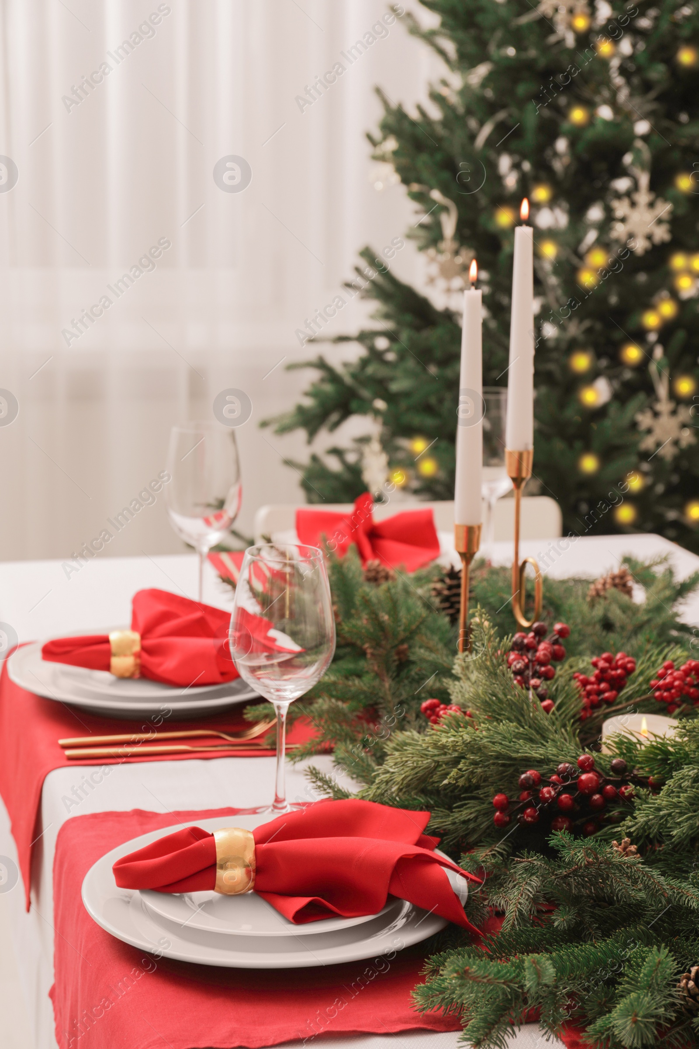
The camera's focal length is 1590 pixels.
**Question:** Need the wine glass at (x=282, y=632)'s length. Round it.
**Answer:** 0.2 m end to end.

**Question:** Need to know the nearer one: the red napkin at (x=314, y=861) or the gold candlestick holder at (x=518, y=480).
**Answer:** Going with the red napkin.

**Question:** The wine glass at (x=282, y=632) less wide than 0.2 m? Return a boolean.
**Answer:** True

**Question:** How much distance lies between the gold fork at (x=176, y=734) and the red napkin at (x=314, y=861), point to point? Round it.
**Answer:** Just about 0.4 m.

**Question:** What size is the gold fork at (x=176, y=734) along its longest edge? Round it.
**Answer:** 0.2 m, roughly.

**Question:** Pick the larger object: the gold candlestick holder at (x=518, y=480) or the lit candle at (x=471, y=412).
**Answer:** I'd go with the lit candle.

